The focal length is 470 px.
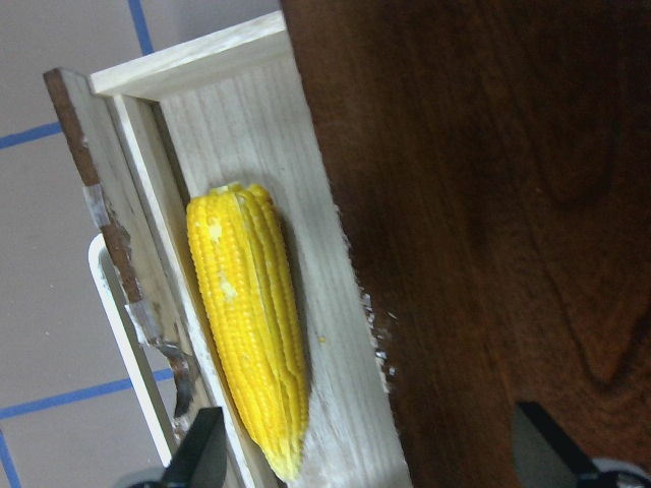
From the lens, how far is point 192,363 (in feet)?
0.870

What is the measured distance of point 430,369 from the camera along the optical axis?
21.7cm

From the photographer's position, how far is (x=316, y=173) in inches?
11.51

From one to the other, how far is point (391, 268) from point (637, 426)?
140 millimetres

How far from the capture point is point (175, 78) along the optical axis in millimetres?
254

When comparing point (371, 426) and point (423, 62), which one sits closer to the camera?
point (423, 62)

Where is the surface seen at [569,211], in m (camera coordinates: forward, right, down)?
(0.208, 0.106, -0.015)

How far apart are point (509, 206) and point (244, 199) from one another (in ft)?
0.436

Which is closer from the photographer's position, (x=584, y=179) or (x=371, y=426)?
(x=584, y=179)

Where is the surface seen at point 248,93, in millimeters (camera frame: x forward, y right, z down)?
(286, -48, -93)

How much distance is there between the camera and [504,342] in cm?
21.5

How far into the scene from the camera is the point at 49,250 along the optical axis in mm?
425

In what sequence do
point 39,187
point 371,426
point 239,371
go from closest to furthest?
point 239,371 < point 371,426 < point 39,187

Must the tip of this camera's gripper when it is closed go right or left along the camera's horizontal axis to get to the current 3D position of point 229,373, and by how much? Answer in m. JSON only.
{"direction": "left", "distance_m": 0.069}

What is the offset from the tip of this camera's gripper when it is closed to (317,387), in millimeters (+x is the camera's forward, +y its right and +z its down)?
(153, -19, 37)

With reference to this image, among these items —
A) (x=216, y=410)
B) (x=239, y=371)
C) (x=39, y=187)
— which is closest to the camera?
(x=216, y=410)

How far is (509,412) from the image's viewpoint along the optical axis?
220 millimetres

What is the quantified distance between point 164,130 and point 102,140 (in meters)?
0.058

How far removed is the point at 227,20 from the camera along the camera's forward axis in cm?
39.8

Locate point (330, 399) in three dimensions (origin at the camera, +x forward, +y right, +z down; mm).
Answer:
(314, 1, 102)

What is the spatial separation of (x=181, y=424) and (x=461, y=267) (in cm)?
16.2

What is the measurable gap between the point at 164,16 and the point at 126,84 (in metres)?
0.196

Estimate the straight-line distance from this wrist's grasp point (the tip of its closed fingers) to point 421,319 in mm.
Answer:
66

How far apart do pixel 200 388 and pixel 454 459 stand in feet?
0.460

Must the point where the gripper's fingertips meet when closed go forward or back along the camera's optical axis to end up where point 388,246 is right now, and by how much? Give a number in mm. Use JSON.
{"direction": "forward", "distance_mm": 49}

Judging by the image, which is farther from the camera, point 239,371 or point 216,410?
point 239,371

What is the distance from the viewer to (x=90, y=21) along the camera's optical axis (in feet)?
1.312
